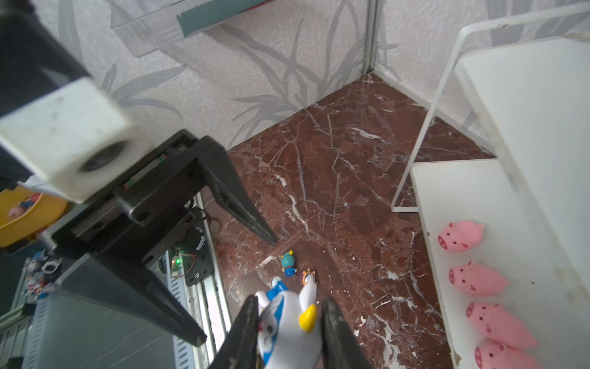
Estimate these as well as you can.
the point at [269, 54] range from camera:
63 cm
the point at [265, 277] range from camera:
47 cm
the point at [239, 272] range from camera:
49 cm
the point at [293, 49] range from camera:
65 cm
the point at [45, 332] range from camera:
52 cm
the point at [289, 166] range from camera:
62 cm
